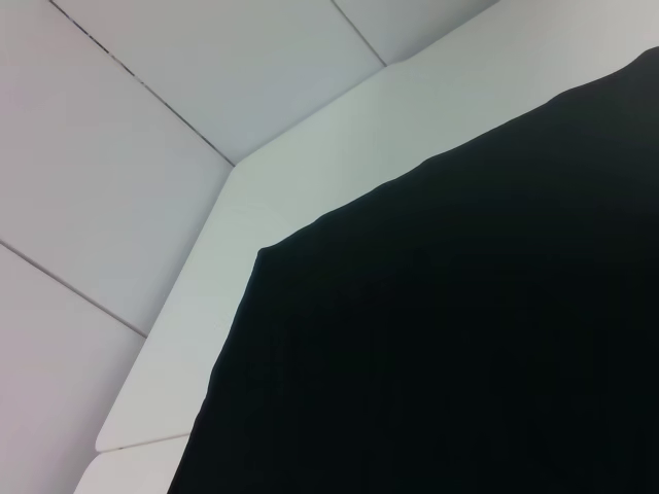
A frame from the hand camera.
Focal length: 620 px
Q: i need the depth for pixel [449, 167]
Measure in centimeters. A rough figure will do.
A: Approximately 65 cm
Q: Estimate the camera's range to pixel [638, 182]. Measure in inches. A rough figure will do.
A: Approximately 18 in
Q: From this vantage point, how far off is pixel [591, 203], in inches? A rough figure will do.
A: Approximately 19 in
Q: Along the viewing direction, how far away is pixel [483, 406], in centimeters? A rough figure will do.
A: Approximately 42 cm
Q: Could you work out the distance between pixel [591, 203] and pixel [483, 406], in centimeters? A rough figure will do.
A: Approximately 17 cm
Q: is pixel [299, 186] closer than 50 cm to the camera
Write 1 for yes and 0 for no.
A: 0
